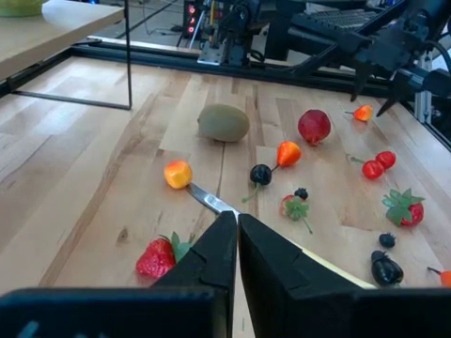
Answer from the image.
Prompt: Suppose a robot must pull the strawberry located at (406, 207), not push it, so it lines up with the image centre. Which side of the strawberry located at (406, 207) should the gripper hold, right or left?
Response: left

Prompt: A point further along the ray from the strawberry located at (406, 207) past the kiwi lies on which side of the kiwi, right or left?
Response: left

Prompt: Scanning the photo from top to bottom, do you reach the strawberry located at (406, 207) after the kiwi?
Response: yes

Prompt: Suppose you tipped the photo onto its side so its top edge faced right. Which of the strawberry located at (406, 207) or the kiwi would sit nearer the left edge?
Response: the strawberry

